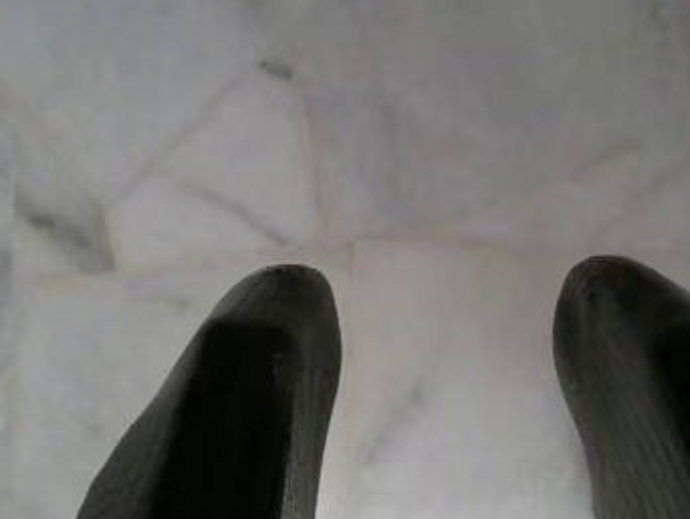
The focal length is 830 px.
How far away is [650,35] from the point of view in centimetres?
66.8

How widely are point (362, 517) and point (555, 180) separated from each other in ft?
1.065

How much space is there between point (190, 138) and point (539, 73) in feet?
1.041

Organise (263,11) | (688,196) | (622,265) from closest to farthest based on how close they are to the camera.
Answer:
(622,265) → (688,196) → (263,11)

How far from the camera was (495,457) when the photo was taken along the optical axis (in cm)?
67.4

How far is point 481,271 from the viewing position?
68.6 centimetres

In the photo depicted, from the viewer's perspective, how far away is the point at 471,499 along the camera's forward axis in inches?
26.64

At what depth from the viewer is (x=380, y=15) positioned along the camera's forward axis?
0.722m

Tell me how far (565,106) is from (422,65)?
0.128 m

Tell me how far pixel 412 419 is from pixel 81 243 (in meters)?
0.346

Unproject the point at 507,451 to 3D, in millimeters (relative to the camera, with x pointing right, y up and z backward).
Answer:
(133, -156, -672)

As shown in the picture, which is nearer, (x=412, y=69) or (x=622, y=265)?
(x=622, y=265)

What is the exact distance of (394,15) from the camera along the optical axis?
0.719m

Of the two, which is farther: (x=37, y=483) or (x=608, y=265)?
(x=37, y=483)

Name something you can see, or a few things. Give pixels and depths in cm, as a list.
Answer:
- pale marble floor (503, 55): 69.4 cm

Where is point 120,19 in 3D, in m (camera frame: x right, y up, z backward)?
(-0.216, 0.232, -0.797)

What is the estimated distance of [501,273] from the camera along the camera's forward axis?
0.682 metres

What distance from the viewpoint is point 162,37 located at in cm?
78.0
